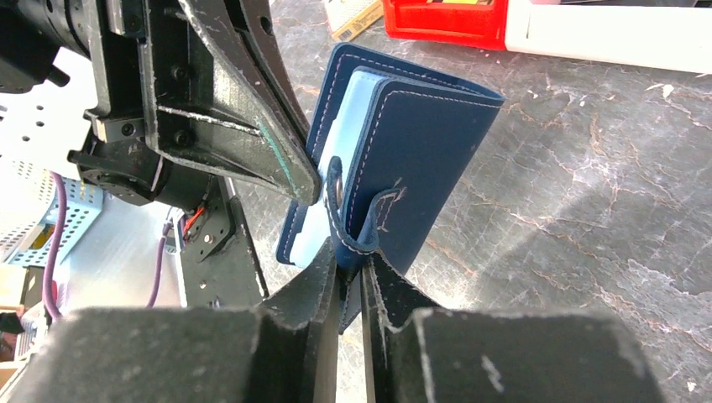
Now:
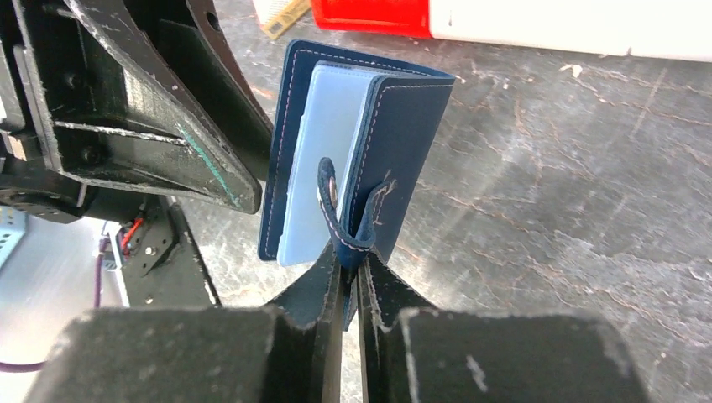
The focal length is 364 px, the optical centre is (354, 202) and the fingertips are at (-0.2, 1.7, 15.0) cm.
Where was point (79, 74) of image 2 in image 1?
[182, 67]
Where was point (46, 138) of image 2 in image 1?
[150, 119]
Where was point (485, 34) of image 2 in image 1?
[562, 49]
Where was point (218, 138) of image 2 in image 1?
[289, 132]
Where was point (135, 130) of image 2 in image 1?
[220, 118]
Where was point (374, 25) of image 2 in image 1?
[444, 36]
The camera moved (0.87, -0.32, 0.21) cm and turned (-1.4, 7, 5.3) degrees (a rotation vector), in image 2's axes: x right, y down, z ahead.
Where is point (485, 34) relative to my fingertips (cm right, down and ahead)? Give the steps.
In image 1: (562, 49)
Lens distortion: small
With the camera's turn undone = (562, 49) rotated by (1.4, -7, -5.3) degrees = (494, 32)
Parallax in x = 494 − 485 = 9 px, too small to triangulate
Estimated depth ≈ 23.3 cm
Right of the camera = (x − centre x) × depth ÷ focal length = (485 − 354) × 23.3 ÷ 364 = 8.4 cm
Down from the camera = (y − centre y) × depth ÷ focal length = (34 − 202) × 23.3 ÷ 364 = -10.8 cm
From the fingertips = (right, down, depth) − fingertips = (8.4, -10.8, 23.3) − (-0.2, 1.7, 15.0) = (8.6, -12.5, 8.3) cm
Between the fingers? no
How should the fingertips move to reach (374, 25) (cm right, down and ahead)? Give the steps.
In image 1: (444, 36)
Lens distortion: small, but the point shifts too little to triangulate reliably
Estimated depth ≈ 28.7 cm
Right of the camera = (x − centre x) × depth ÷ focal length = (374 − 354) × 28.7 ÷ 364 = 1.6 cm
Down from the camera = (y − centre y) × depth ÷ focal length = (25 − 202) × 28.7 ÷ 364 = -14.0 cm
From the fingertips = (right, down, depth) − fingertips = (1.6, -14.0, 28.7) − (-0.2, 1.7, 15.0) = (1.8, -15.7, 13.7) cm
Between the fingers? no
